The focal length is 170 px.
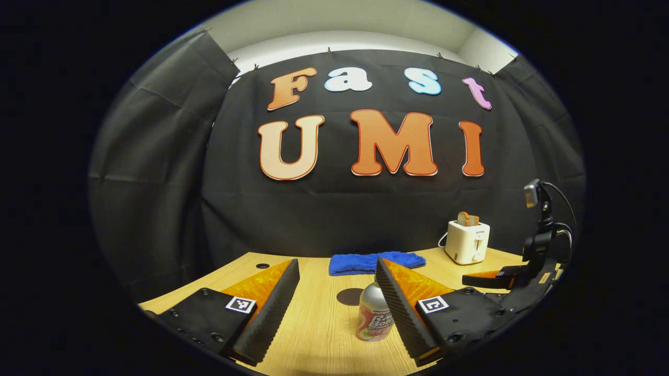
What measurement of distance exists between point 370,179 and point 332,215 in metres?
0.202

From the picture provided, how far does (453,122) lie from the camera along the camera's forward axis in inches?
22.97

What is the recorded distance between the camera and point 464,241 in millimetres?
412

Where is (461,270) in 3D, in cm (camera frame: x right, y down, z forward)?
(41.3, 29.3, 36.4)

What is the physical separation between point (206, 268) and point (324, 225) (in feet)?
2.136

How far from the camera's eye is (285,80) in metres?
0.665

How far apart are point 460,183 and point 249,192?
0.899 metres

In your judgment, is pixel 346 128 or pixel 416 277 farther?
pixel 346 128

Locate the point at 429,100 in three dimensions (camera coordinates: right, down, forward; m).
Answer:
(0.443, -0.483, 0.579)

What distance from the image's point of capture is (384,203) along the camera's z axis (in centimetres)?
60.1

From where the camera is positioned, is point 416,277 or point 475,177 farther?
point 475,177

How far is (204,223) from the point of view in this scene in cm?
61.2

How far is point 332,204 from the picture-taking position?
606mm

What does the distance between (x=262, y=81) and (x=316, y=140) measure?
1.880 feet

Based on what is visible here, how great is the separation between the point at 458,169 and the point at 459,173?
0.020 metres

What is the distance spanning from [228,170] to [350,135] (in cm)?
53.8

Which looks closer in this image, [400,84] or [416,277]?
[416,277]

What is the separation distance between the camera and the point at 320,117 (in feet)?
1.995

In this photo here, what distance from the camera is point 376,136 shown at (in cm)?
58.9

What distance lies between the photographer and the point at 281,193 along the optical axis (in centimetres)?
60.7

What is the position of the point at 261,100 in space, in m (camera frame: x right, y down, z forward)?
(-0.364, -0.509, 0.658)
